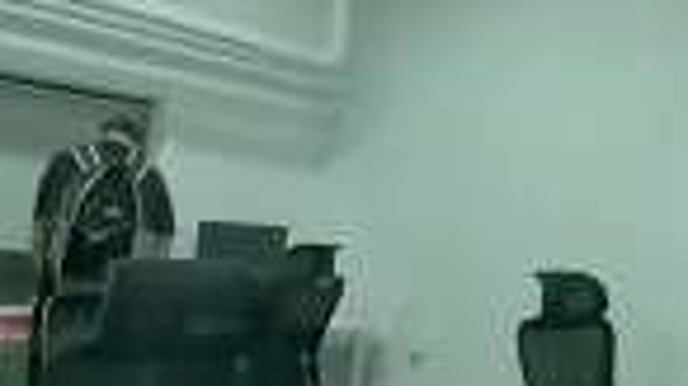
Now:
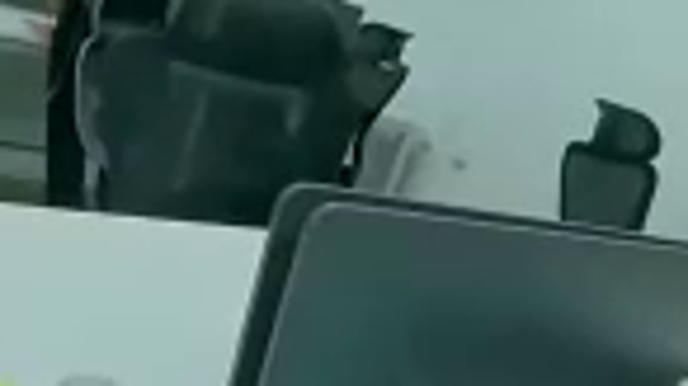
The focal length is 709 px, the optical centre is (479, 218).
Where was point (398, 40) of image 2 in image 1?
[327, 254]
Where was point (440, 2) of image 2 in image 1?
[357, 203]
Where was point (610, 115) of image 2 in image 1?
[552, 284]
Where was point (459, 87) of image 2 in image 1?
[398, 284]
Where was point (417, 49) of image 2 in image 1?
[346, 259]
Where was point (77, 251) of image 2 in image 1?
out of view
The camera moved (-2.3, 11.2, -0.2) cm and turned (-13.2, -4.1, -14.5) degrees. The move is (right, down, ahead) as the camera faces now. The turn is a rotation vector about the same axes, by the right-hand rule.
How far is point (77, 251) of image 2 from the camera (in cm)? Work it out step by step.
In image 1: out of view, so can't triangulate
Depth ≈ 86.1 cm
